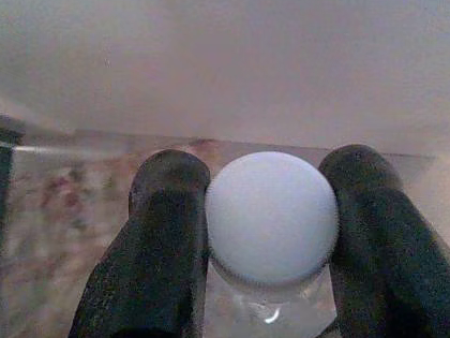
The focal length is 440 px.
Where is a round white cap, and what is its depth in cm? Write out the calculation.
Pixel: (270, 204)
Endpoints: (268, 153), (276, 287)
Apparent size = √((276 − 268)² + (287 − 153)²) = 134 px
Real size ≈ 2.7 cm
Depth = focal length × real size ÷ apparent size = 440 × 2.7 ÷ 134 = 8.9 cm
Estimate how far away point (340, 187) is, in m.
0.085
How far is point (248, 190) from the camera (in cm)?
8.5
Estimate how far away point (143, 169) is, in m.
0.089
